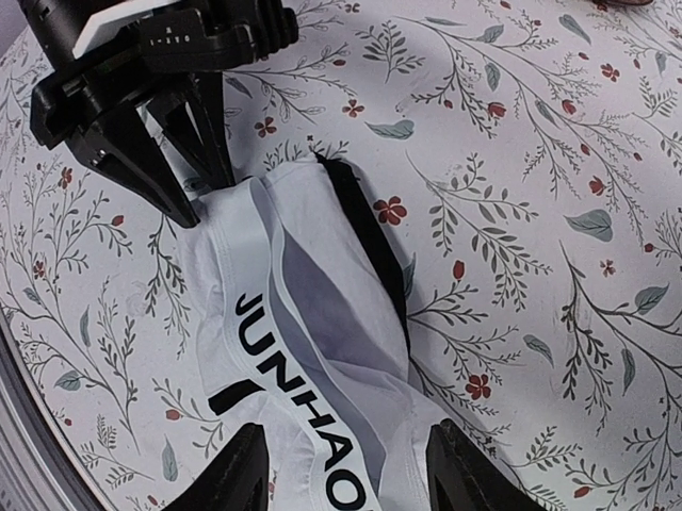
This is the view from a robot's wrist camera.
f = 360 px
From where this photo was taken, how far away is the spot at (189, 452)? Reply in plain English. The spot at (189, 452) appears at a camera distance of 18.1cm.
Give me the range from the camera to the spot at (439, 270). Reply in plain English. The spot at (439, 270) lies at roughly 18.3cm from the camera.
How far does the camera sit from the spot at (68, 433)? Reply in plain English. The estimated depth of the spot at (68, 433) from the camera is 19.2cm.
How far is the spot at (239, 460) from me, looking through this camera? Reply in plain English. The spot at (239, 460) is at a depth of 7.2cm.
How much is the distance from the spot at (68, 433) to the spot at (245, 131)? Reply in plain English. Straight-line distance, the spot at (68, 433) to the spot at (245, 131): 25.4cm.
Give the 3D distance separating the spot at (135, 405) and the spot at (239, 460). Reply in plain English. Straight-line distance, the spot at (135, 405) to the spot at (239, 460): 16.6cm.
